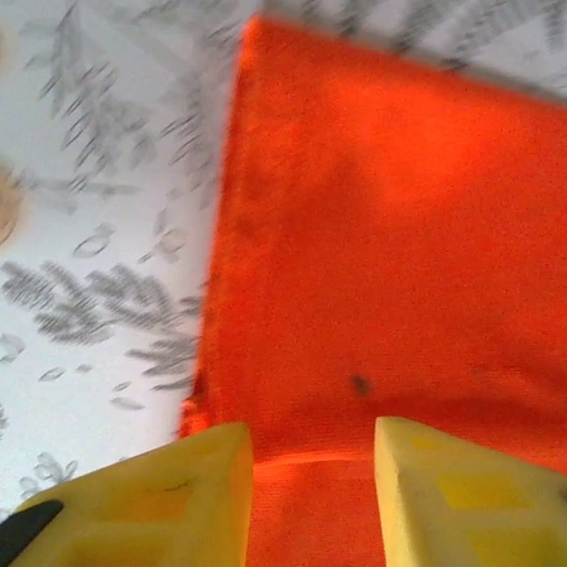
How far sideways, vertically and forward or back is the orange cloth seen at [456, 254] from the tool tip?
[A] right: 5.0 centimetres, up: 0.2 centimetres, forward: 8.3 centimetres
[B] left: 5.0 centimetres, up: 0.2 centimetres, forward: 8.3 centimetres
A
